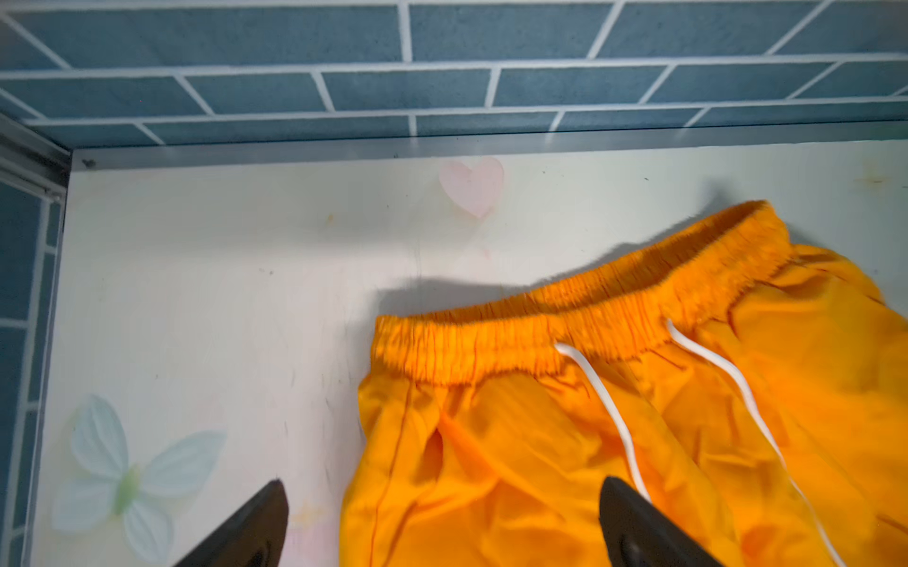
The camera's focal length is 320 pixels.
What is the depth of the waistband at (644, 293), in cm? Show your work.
Real span ≈ 29.5 cm
Opposite edges: (396, 371), (792, 248)
Span in the image = √((792 − 396)² + (371 − 248)²) = 415 px
Depth = focal length × real span / span in the image = 320 × 29.5 / 415 = 22.7 cm
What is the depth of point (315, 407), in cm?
23.0
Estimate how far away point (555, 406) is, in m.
0.21
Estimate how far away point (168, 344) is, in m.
0.23
